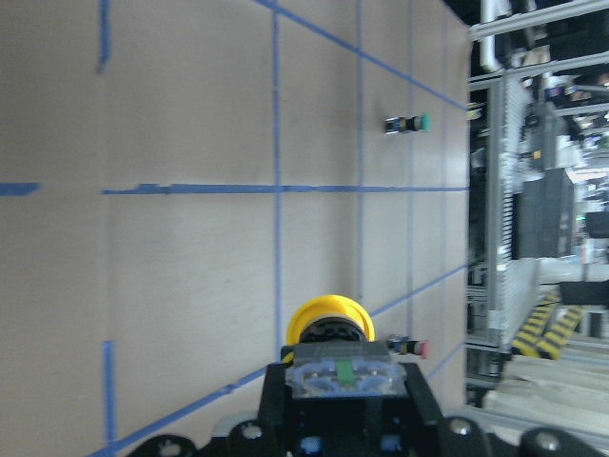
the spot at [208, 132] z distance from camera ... 50.0 cm
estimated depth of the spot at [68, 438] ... 37.4 cm
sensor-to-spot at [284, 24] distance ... 60.6 cm
